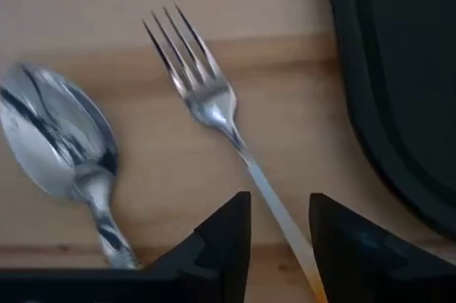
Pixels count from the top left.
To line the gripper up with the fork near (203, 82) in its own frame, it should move 3.4cm to the left and 3.6cm up.
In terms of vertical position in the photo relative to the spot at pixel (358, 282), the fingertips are further up.
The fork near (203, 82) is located 7.2cm from the end effector's fingertips.
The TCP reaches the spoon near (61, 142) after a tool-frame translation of 9.2cm to the left, 1.4cm up and 3.1cm forward.
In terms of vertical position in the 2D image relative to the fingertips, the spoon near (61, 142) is further up.
